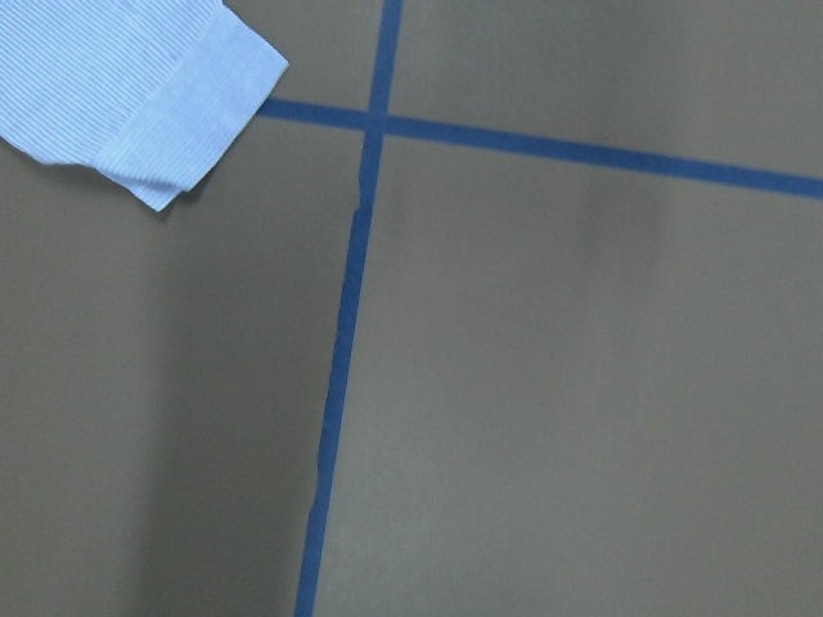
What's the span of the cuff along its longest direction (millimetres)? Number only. 102
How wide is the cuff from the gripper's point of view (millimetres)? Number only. 45
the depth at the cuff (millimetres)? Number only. 303
